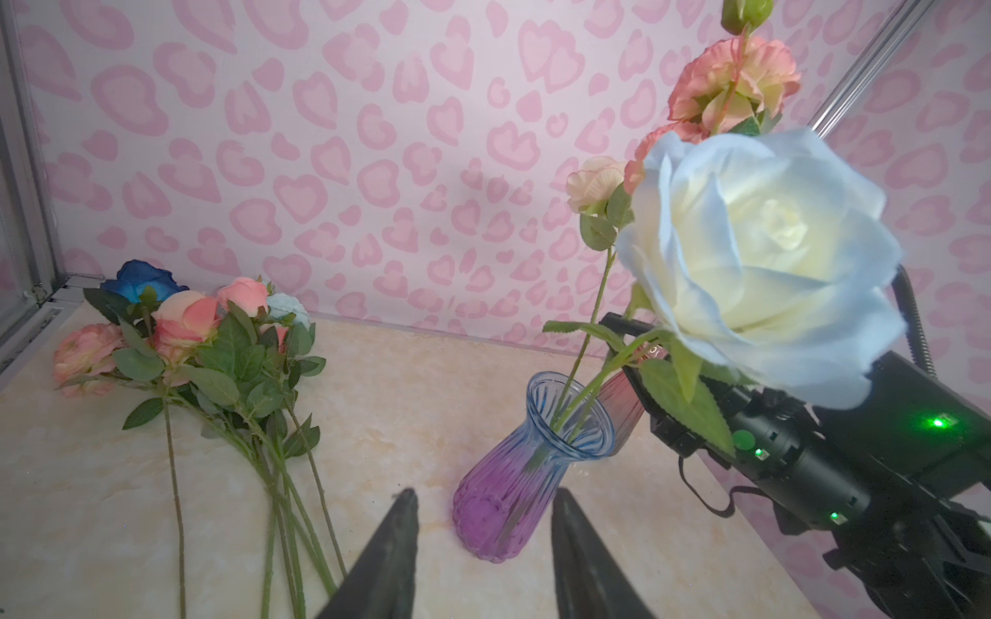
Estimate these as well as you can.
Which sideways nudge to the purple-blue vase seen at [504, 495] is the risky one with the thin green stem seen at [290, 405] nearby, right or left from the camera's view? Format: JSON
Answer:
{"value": "left"}
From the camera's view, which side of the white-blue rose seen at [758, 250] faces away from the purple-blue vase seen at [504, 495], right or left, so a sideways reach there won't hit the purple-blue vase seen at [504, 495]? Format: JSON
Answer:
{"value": "right"}
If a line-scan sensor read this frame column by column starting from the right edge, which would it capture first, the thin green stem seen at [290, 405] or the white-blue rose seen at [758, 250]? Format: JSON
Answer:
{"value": "the white-blue rose"}
